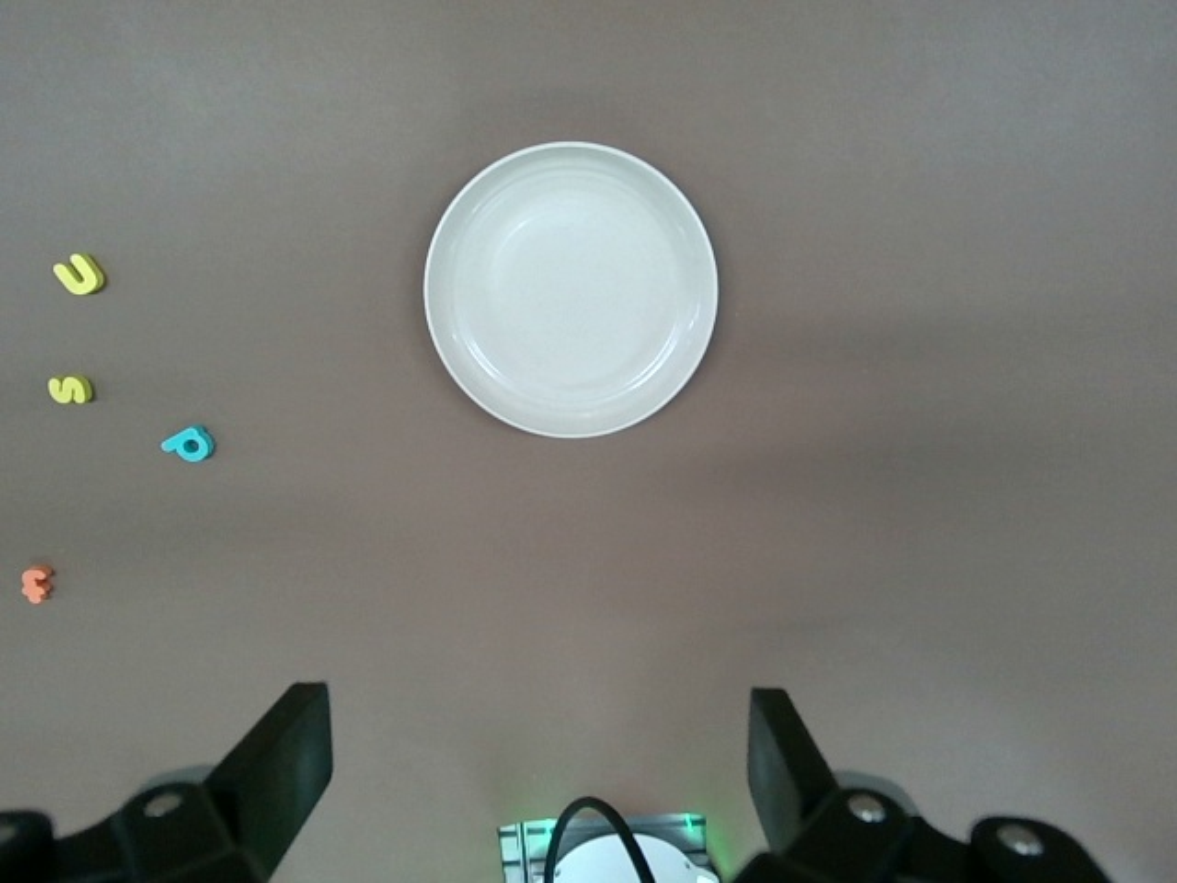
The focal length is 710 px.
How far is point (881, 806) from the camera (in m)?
0.102
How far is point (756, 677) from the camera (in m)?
0.620
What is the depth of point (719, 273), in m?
0.503
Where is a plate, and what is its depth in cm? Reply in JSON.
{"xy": [574, 284], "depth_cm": 49.8}
